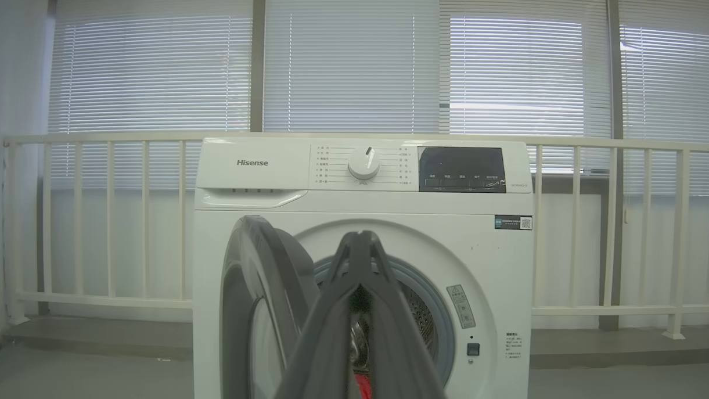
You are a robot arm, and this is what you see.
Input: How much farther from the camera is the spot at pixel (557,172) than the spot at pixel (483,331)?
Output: Around 0.8 m.
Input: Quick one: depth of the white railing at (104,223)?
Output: Around 1.2 m.
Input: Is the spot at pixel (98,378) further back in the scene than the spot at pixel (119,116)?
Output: No.
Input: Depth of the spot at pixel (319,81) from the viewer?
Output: Around 1.3 m.
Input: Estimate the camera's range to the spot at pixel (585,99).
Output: Around 1.2 m.
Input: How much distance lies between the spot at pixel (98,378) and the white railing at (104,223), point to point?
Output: Around 0.6 m.
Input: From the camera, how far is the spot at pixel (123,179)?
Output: Around 1.2 m.
